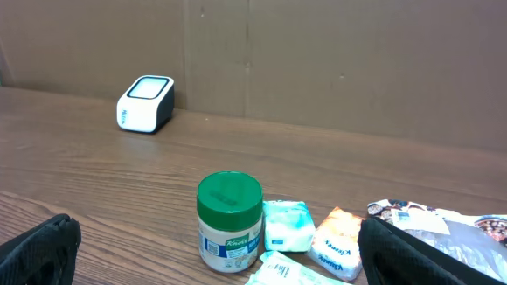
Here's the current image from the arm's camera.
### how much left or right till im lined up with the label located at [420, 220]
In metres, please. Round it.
right: 0.21 m

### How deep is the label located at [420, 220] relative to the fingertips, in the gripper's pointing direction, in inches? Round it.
6 in

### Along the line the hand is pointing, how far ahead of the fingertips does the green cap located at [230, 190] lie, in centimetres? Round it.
15 cm

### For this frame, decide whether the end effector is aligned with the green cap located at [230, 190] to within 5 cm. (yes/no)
no

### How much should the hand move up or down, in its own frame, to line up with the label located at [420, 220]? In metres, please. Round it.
down: 0.15 m

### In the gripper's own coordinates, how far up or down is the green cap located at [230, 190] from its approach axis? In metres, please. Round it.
down: 0.10 m

